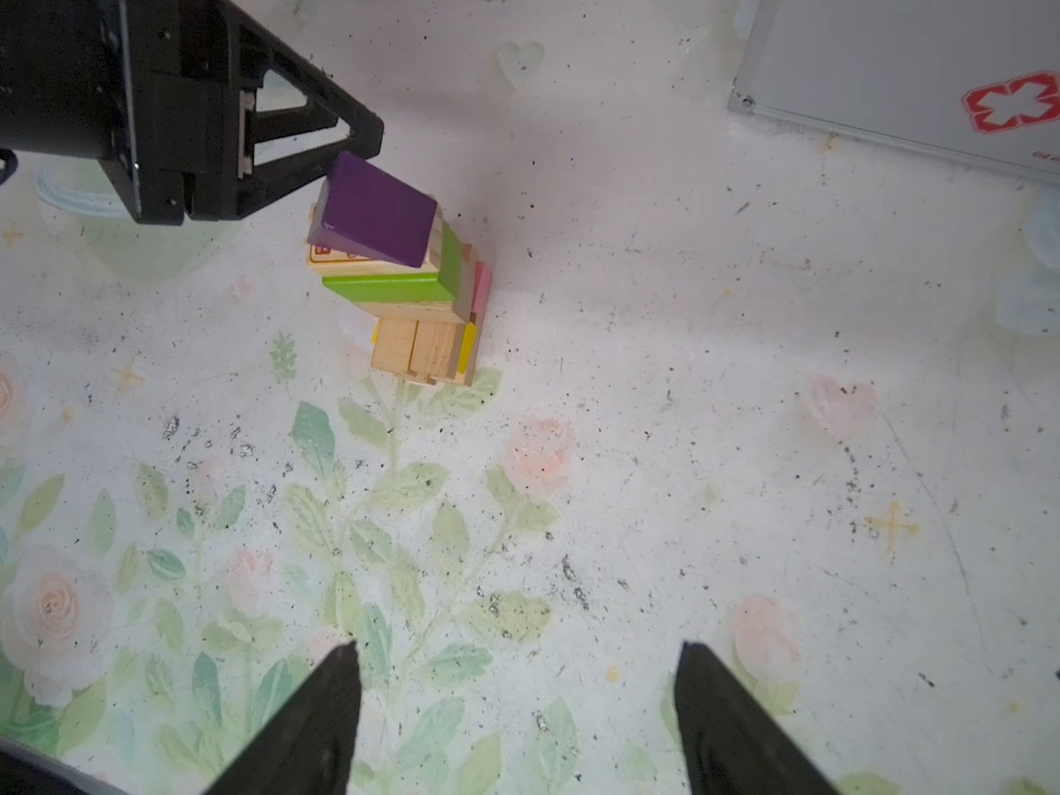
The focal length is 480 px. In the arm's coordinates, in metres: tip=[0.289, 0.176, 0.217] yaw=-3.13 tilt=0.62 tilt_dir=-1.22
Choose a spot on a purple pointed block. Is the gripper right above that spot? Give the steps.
Purple pointed block: at (376, 214)
Where the gripper would land: (590, 526)
Offset right in the picture ≈ -0.073 m
Offset up in the picture ≈ 0.130 m
Picture right, in the arm's axes = (cos(yaw), sin(yaw)) = (cos(-3.13), sin(-3.13)) = (-1.000, -0.012)
Picture up, in the arm's axes = (-sin(yaw), cos(yaw)) = (0.012, -1.000)
Move = offset right · picture right + offset up · picture up = -0.073 · (-1.000, -0.012) + 0.130 · (0.012, -1.000) = (0.075, -0.129) m
New position = tip + move = (0.289, 0.176) + (0.075, -0.129) = (0.364, 0.047) m
Length of the move = √(0.075² + (-0.129)²) = 0.149 m
Lined up (within 0.02 m)? 0.149 ≥ 0.02, so no
